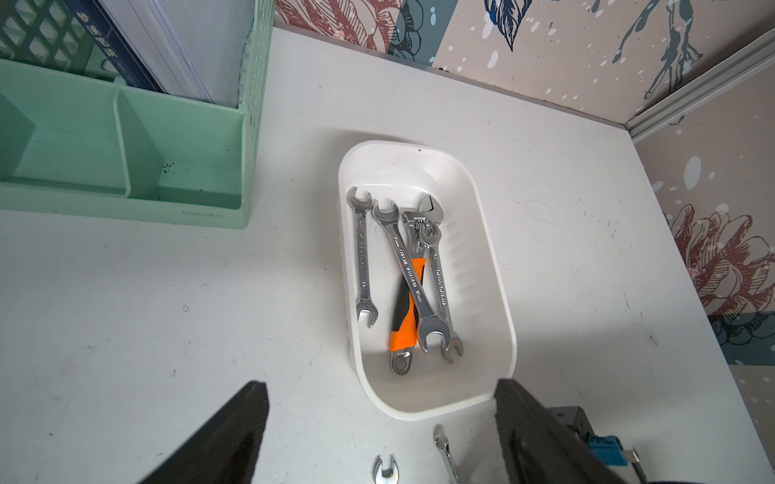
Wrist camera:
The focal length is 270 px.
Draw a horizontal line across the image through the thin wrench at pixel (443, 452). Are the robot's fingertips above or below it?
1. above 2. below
1
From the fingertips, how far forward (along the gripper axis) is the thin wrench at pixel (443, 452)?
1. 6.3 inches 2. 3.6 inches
2
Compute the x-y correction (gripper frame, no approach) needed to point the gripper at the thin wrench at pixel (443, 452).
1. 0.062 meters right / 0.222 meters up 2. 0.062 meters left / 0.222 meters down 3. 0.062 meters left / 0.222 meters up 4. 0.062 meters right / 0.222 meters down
4
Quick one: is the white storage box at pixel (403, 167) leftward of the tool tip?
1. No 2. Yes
1
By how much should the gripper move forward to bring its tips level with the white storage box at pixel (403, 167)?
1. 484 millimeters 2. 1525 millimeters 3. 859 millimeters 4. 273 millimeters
4
